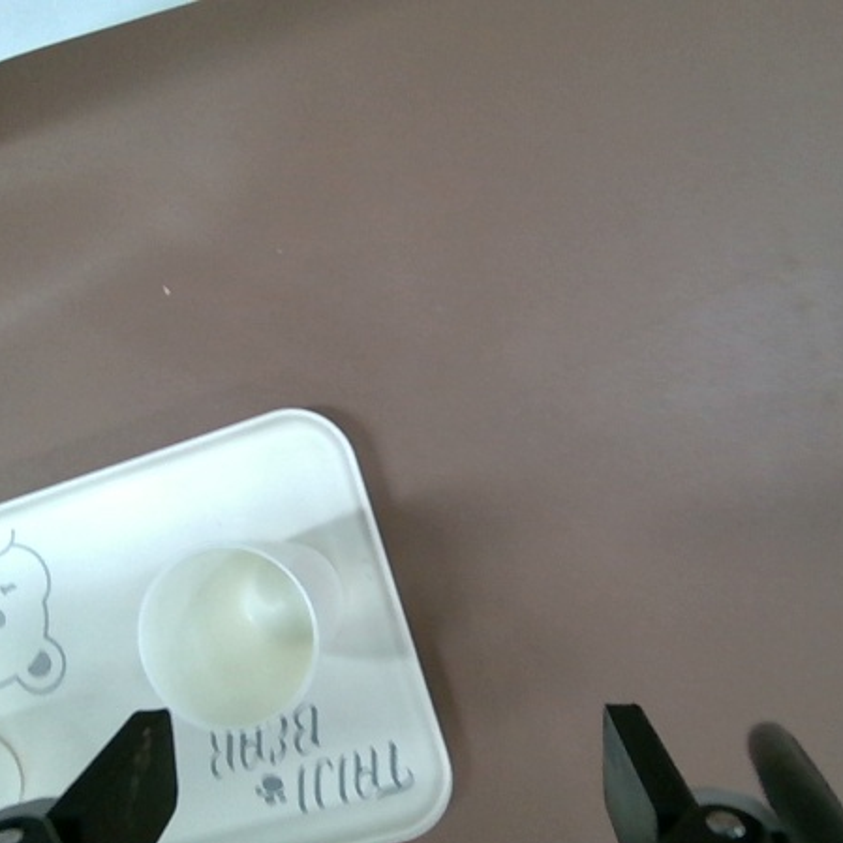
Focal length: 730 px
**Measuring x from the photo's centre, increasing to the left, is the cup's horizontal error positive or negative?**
Positive

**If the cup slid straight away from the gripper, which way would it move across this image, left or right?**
Left

